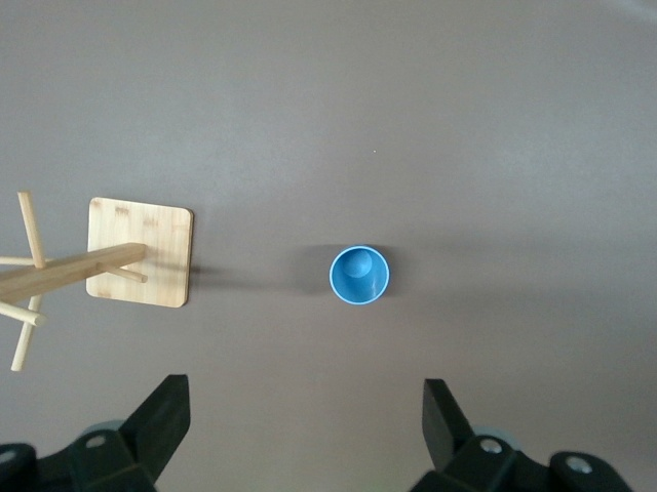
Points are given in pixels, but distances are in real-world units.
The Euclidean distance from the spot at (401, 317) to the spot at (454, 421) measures 533 mm.
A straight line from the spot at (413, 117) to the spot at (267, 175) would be 239 mm long.
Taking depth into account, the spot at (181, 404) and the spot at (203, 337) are 538 mm apart.
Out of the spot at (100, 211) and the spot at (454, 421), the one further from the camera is the spot at (100, 211).
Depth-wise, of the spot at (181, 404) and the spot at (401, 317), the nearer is the spot at (181, 404).
